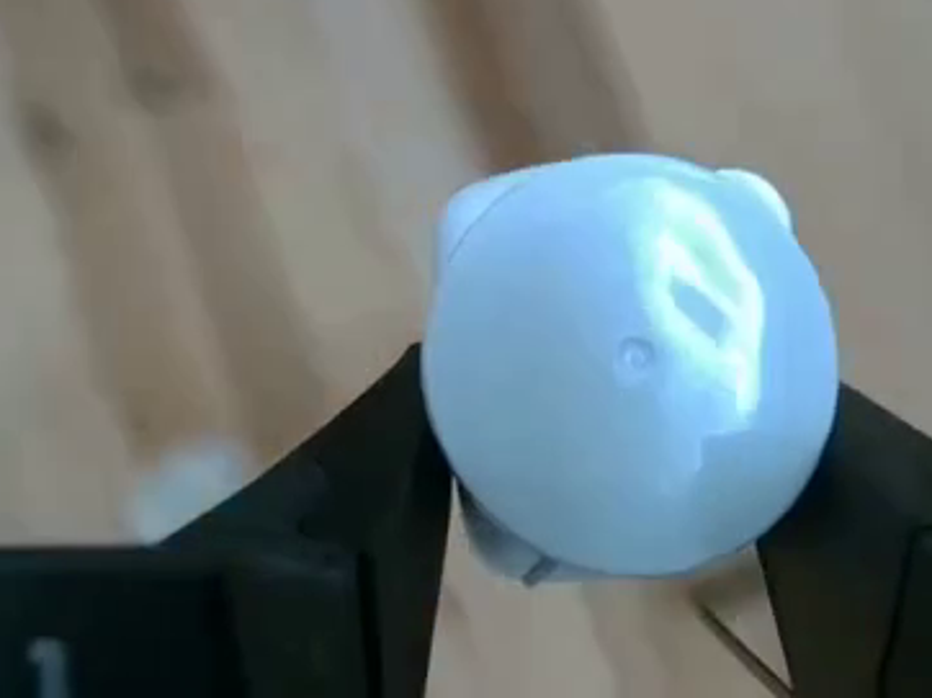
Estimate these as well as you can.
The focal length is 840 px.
[request] What is the current distance between the fingertips and the white cap?
(1) 4 centimeters (2) 7 centimeters (3) 12 centimeters (4) 23 centimeters
[reply] 1
